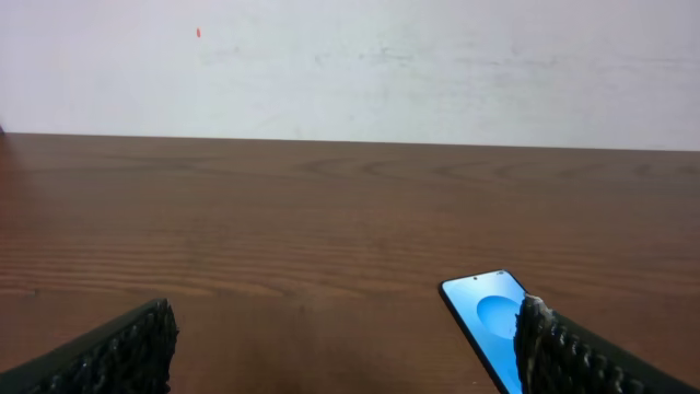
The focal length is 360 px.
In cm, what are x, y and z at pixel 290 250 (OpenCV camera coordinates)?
(-6.5, 5.4, 36.7)

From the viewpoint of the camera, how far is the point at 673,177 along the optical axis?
550 millimetres

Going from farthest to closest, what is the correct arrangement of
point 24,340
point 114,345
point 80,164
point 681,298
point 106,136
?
point 106,136 → point 80,164 → point 681,298 → point 24,340 → point 114,345

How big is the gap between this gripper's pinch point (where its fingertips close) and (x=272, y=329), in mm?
212

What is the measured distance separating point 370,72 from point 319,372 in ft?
1.45

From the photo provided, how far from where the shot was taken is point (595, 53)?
550 mm

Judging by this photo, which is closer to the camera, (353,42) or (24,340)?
(24,340)

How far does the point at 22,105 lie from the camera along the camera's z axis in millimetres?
567

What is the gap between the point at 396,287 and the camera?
0.33 meters

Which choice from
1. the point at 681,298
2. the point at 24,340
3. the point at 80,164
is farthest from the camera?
the point at 80,164

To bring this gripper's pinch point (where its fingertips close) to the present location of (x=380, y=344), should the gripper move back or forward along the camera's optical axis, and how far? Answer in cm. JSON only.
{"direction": "forward", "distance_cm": 18.2}

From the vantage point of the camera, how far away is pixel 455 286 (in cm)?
32.1

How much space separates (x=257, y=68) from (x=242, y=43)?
0.04 meters

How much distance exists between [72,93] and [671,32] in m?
0.94

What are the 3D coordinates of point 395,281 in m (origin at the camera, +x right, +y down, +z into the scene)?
(0.040, 0.079, 0.335)

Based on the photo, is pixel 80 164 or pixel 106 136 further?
pixel 106 136

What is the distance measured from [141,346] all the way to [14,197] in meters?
0.51

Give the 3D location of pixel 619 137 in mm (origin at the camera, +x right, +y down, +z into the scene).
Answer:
(475, -107, 627)

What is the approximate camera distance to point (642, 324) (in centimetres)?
30.2

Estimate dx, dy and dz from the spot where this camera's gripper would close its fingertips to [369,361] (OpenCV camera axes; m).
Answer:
(0.013, 0.089, 0.169)

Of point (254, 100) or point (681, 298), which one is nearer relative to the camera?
point (681, 298)

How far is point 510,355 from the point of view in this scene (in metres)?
0.26

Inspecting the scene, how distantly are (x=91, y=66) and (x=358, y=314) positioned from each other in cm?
55.9

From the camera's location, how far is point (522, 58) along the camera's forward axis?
1.804 ft

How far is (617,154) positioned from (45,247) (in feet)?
2.73

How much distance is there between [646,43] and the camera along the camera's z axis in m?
0.55

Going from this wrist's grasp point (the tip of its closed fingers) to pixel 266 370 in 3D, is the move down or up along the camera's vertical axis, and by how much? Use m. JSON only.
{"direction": "down", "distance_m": 0.091}
